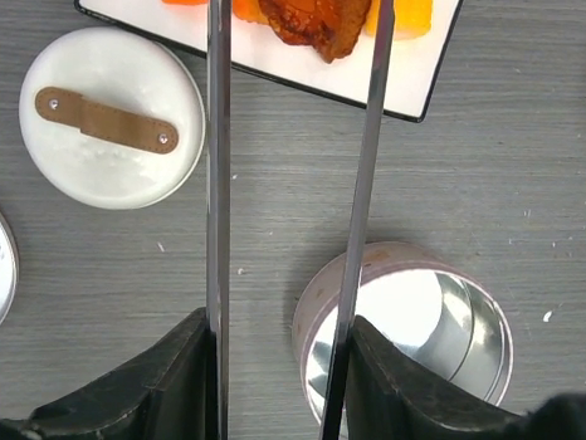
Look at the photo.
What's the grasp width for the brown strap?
0.7 inches
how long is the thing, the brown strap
3.3 inches
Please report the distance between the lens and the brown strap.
10.7 inches
